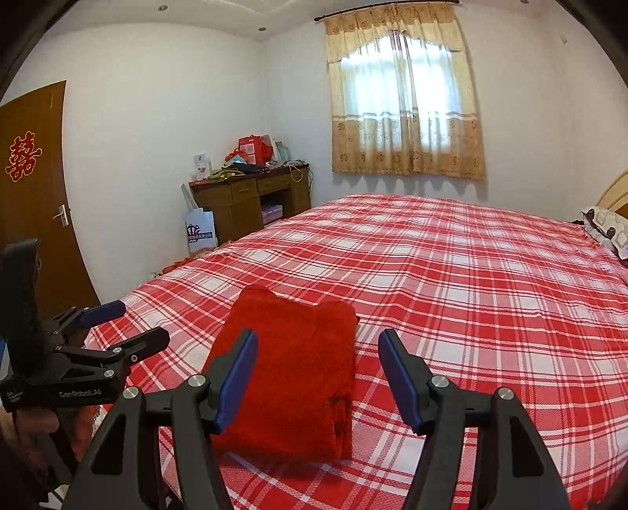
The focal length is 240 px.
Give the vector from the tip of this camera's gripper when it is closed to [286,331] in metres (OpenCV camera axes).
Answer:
(-0.041, 0.045, 0.180)

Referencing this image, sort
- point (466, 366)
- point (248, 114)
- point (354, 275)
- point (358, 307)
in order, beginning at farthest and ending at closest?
point (248, 114) > point (354, 275) > point (358, 307) > point (466, 366)

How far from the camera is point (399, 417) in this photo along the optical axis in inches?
8.37

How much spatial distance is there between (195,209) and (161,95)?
1.136 metres

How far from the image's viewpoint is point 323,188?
2498mm

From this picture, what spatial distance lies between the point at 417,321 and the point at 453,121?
2.031m

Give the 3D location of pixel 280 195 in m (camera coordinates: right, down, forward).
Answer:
(-0.363, -0.750, 2.316)

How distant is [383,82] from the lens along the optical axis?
1647mm

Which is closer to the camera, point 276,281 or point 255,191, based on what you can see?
point 276,281

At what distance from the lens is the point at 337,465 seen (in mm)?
173

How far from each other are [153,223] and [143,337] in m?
1.980

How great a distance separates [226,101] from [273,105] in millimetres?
627

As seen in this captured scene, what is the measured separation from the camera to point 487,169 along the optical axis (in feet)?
5.086

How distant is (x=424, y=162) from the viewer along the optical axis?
1.807 m

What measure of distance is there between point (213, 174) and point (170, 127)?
646mm

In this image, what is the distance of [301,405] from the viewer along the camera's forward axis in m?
0.195

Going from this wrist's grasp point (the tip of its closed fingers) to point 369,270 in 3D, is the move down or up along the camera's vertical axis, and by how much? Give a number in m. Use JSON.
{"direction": "up", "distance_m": 0.037}

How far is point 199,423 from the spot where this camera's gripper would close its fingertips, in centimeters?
8.2

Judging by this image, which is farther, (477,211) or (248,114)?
(248,114)

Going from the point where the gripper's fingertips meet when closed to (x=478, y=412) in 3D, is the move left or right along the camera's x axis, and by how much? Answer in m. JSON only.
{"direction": "right", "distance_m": 0.057}

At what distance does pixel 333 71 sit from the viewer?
1.797 meters

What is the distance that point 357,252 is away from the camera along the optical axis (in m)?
0.622

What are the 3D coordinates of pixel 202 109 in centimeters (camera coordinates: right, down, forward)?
(-107.7, -151.9, 170.1)

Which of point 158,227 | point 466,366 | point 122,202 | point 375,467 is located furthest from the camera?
point 158,227

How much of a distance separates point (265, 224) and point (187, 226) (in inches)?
28.42

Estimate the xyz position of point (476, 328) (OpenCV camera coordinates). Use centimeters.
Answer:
(25.9, 9.4, 31.9)

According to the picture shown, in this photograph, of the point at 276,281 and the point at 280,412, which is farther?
the point at 276,281
